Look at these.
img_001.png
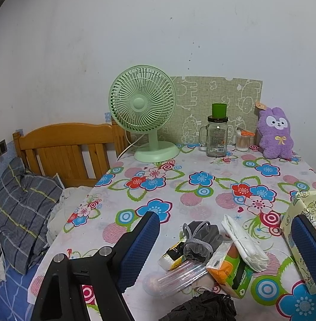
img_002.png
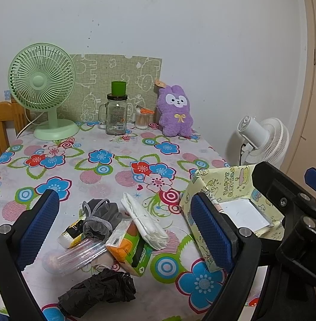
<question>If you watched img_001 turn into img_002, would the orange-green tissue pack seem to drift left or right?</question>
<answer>left</answer>
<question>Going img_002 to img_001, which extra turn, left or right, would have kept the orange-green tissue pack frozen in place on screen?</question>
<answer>right</answer>
